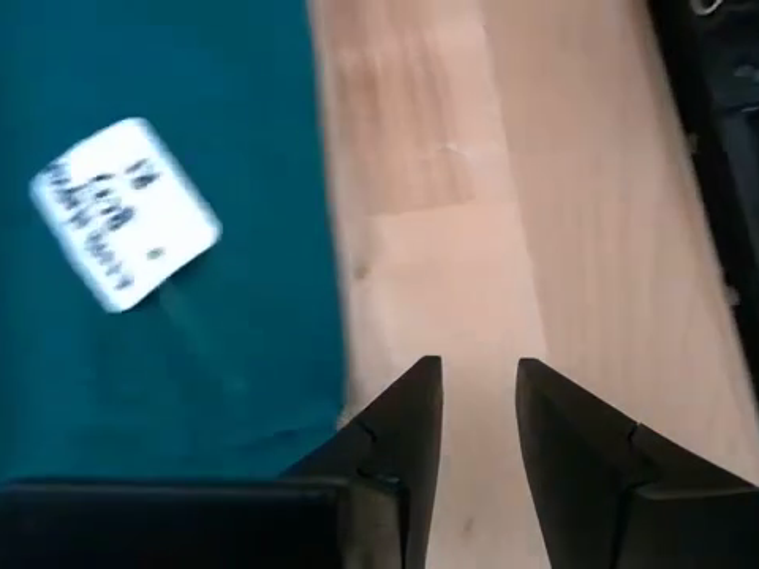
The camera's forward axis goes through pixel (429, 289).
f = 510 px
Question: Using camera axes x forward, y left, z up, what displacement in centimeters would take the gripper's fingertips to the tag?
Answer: [3.5, 9.5, 3.9]

